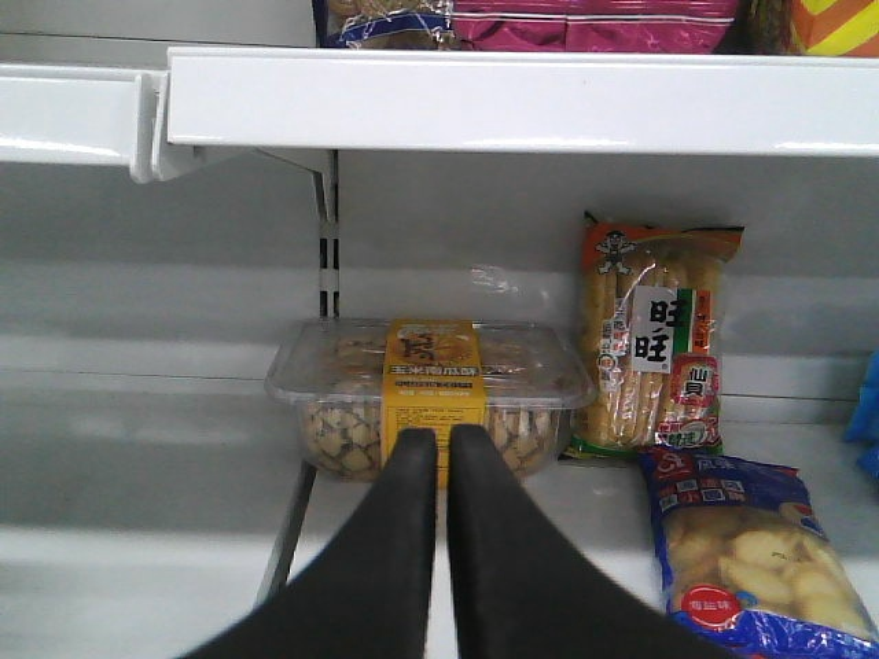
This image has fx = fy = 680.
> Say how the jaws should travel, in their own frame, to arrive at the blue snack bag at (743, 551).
18.5 cm to the right, 21.2 cm down and 22.9 cm forward
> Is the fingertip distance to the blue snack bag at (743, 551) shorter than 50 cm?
Yes
